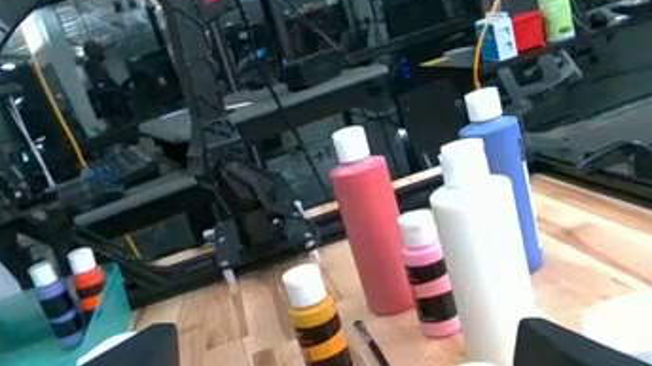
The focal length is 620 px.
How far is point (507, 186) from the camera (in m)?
0.37
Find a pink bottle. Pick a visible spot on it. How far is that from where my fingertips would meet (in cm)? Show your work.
Where the fingertips would meet: pixel (361, 343), depth ≈ 10.9 cm
Pink bottle: pixel (361, 183), depth ≈ 51.2 cm
Ahead = object depth - fingertip depth = 51.2 - 10.9 = 40.3 cm
Right of the fingertips ≈ 3.8 cm
Down from the fingertips ≈ -6.5 cm
Distance = sqrt(ahead^2 + right^2 + down^2) = sqrt(40.3^2 + 3.8^2 + (-6.5)^2) = 41.0 cm
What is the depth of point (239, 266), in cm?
75.4
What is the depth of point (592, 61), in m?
3.52
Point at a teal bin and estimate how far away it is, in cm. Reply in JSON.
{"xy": [4, 353], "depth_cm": 73.3}
